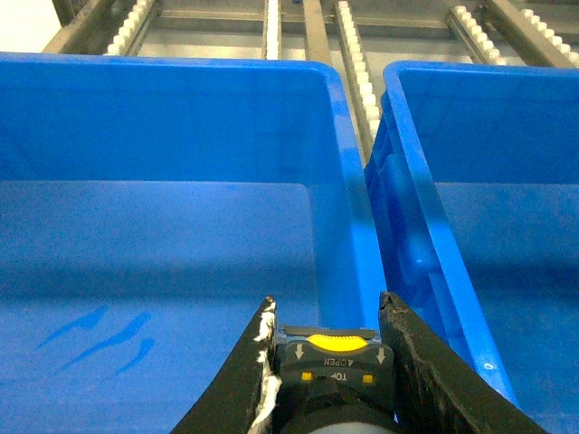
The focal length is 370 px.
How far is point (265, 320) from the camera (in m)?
0.082
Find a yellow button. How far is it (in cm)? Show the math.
Pixel: (340, 344)
Edge pixels: (310, 342), (366, 345)
Apparent span = sqrt((366 - 310)**2 + (345 - 342)**2) = 56 px
Real span ~ 1.3 cm
Depth = focal length * real span / apparent span = 370 * 1.3 / 56 = 8.6 cm
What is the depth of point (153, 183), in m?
0.450
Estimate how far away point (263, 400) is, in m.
0.074
